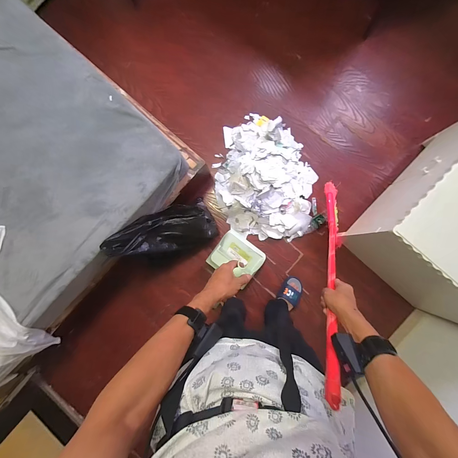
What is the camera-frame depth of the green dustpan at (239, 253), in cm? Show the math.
Edges: (217, 244), (256, 272)
True size parallel to the image plane ≈ 27.6 cm
Size in pixels = √((256 - 217)² + (272 - 244)²) = 48 px
Focal length ≈ 220 px
Depth = focal length · true size / size in pixels = 220 · 27.6 / 48 = 126.5 cm
